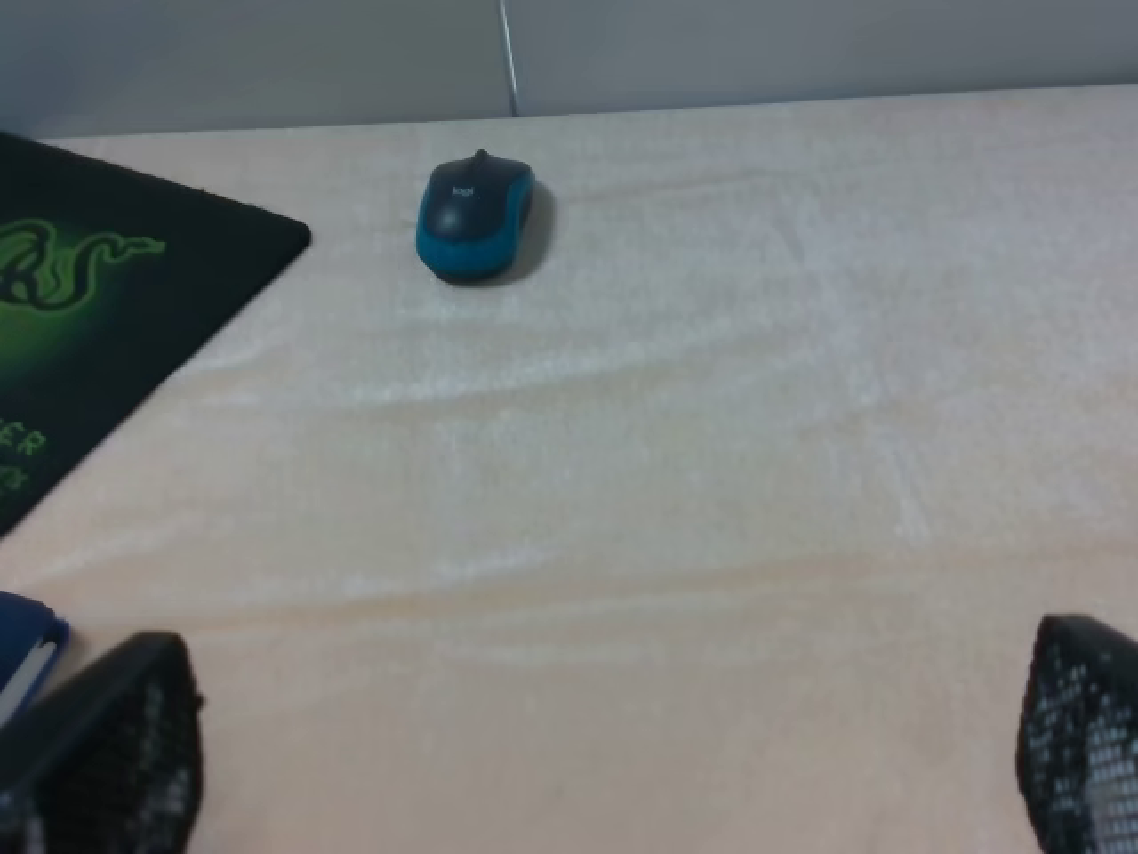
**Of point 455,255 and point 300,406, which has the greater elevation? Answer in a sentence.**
It's point 455,255.

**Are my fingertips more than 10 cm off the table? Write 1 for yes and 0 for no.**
1.

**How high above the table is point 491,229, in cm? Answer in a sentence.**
Its height is 2.9 cm.

